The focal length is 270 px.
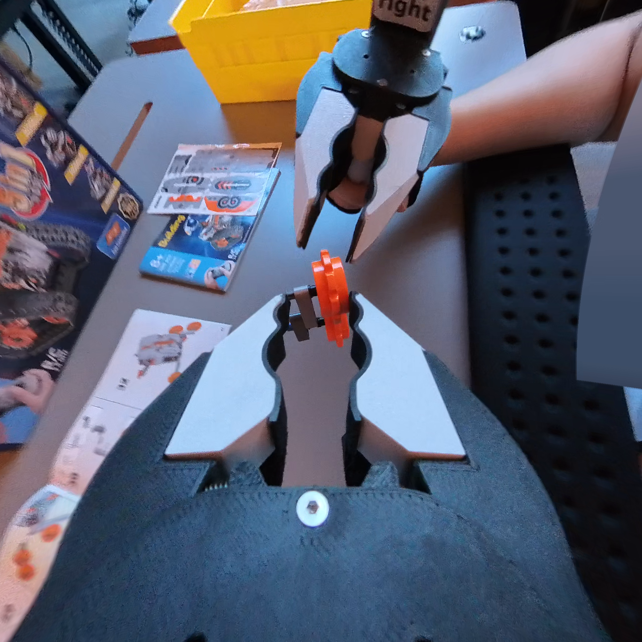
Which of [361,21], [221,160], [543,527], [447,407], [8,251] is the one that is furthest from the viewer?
[221,160]

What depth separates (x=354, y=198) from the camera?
0.737ft

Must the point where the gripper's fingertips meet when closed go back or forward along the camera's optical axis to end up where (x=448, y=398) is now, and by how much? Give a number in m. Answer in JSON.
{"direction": "back", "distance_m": 0.076}

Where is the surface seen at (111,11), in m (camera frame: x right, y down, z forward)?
(-1.961, -2.902, 2.526)

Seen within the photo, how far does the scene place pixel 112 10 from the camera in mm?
2545

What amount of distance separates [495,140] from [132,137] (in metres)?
0.53

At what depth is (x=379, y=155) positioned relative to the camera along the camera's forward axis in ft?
0.56

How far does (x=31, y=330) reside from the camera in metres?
0.27

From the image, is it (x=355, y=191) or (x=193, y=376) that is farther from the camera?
(x=355, y=191)

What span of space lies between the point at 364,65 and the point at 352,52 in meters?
0.01

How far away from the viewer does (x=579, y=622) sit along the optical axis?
0.04m

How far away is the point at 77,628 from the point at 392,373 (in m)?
0.08

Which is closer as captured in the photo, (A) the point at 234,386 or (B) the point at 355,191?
(A) the point at 234,386

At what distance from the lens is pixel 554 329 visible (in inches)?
8.43

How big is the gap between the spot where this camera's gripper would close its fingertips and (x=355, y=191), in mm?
118

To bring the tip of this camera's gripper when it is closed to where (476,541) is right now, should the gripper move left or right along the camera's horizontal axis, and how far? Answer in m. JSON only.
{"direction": "right", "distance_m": 0.027}

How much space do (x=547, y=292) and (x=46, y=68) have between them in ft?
12.47

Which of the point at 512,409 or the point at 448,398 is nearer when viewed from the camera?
the point at 448,398

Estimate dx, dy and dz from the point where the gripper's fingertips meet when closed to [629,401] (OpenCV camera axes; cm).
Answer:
(25.1, 8.0, 6.6)

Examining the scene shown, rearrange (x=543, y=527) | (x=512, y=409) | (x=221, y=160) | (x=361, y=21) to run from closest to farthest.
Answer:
1. (x=543, y=527)
2. (x=512, y=409)
3. (x=361, y=21)
4. (x=221, y=160)

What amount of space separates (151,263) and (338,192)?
0.808ft

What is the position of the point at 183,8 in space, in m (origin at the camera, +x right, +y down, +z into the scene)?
(-0.183, -0.416, 0.358)

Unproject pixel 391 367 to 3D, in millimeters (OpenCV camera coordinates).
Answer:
(23, 15, 87)

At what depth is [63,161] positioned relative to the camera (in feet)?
0.91

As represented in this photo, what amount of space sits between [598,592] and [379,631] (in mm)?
229

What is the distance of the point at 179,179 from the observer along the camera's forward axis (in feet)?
1.26

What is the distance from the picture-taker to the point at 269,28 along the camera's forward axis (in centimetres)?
32.6
